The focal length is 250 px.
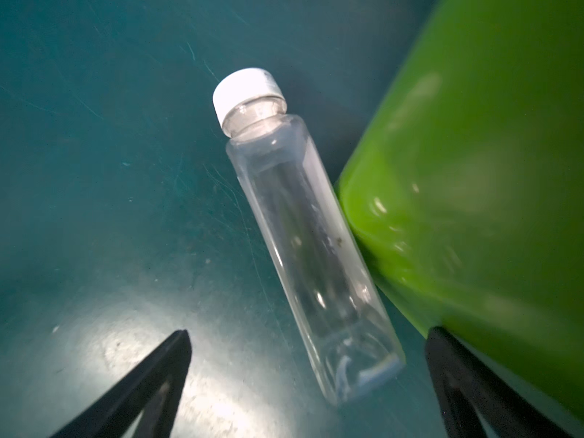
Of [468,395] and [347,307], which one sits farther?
[347,307]

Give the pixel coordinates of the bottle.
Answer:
(308,234)

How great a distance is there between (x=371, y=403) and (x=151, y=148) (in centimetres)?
22.6

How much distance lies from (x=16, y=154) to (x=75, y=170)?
41 millimetres

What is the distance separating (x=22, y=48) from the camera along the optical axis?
0.183 m

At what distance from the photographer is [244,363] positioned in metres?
0.170

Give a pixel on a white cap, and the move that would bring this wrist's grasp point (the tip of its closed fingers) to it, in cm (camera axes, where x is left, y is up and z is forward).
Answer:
(246,90), offset (2.8, 10.9, 3.1)

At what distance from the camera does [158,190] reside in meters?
0.177

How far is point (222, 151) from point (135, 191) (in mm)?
65

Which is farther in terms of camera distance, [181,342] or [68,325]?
[68,325]

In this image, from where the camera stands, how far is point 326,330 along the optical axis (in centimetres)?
11.6

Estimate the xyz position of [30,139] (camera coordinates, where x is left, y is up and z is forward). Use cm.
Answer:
(18.4, 5.3, 17.8)

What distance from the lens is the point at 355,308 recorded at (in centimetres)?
11.5

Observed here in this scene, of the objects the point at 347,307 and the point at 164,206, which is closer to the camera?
the point at 347,307

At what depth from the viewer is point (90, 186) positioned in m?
0.176

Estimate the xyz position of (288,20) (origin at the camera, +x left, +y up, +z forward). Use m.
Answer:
(0.002, 0.150, 0.188)

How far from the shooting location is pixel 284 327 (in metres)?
0.173

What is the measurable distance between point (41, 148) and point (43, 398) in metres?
0.152

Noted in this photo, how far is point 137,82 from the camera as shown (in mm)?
183
